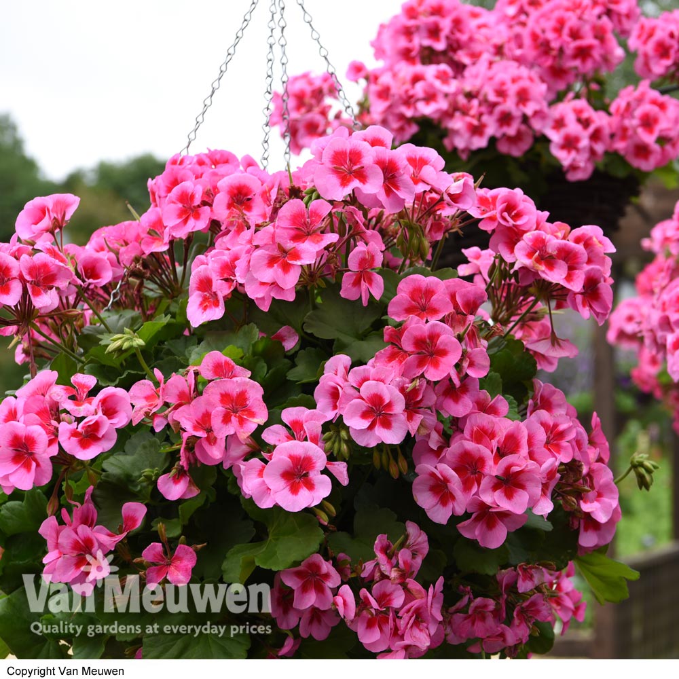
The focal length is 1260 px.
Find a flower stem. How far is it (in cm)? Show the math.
Location: (57, 344)
Edges: (30, 325), (83, 362)
Size in the image = sqrt((83 - 30)^2 + (362 - 325)^2) = 65 px
True size ≈ 4.8 cm
Depth = focal length * true size / size in the image = 1260 * 4.8 / 65 = 93.0 cm
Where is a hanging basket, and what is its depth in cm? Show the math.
Location: (589, 199)
Edges: (536, 201), (638, 194)
Size in the image = sqrt((638 - 536)^2 + (201 - 194)^2) = 102 px
True size ≈ 11.6 cm
Depth = focal length * true size / size in the image = 1260 * 11.6 / 102 = 143.3 cm
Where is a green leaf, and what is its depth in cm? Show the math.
Location: (196, 646)
Edges: (143, 646), (249, 645)
Size in the image = sqrt((249 - 143)^2 + (646 - 645)^2) = 106 px
True size ≈ 7.0 cm
Depth = focal length * true size / size in the image = 1260 * 7.0 / 106 = 83.2 cm
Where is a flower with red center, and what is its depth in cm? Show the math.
Location: (489, 523)
Edges: (457, 523), (523, 523)
Size in the image = 523 - 457 = 66 px
True size ≈ 4.4 cm
Depth = focal length * true size / size in the image = 1260 * 4.4 / 66 = 84.0 cm
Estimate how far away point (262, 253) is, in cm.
85.8
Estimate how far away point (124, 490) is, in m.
0.865
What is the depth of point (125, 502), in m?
0.863
